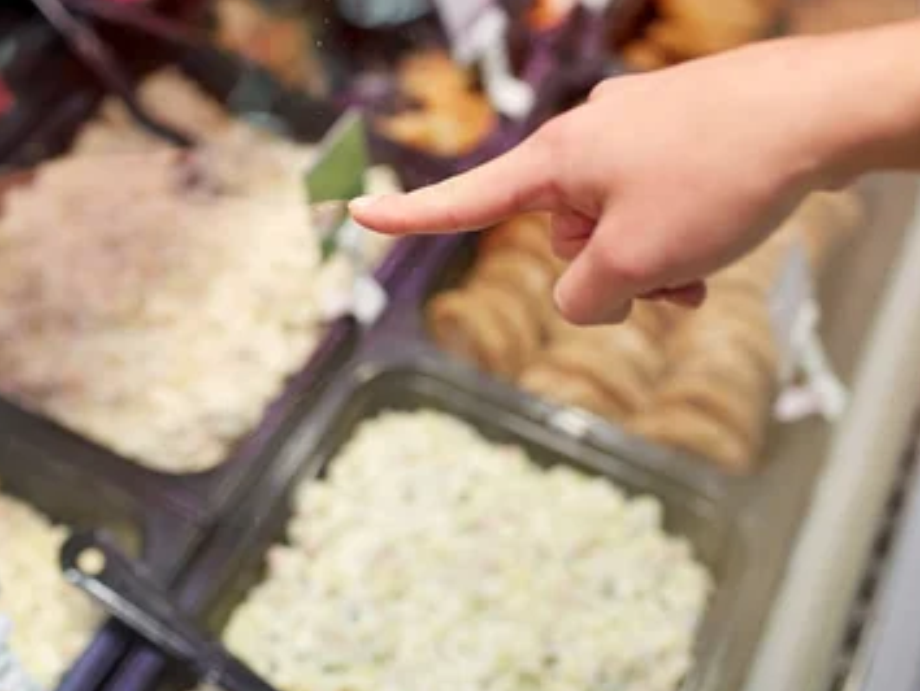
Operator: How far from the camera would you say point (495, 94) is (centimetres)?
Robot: 115.7 centimetres
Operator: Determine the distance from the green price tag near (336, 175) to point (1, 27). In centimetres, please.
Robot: 32.5 centimetres
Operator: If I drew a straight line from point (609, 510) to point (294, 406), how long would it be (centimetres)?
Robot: 18.5 centimetres
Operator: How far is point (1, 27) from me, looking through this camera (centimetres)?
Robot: 112.8 centimetres
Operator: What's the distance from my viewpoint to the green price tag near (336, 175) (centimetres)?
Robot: 90.5 centimetres
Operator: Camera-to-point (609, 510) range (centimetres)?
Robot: 101.2 centimetres
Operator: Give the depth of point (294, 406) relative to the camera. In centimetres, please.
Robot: 101.8 centimetres
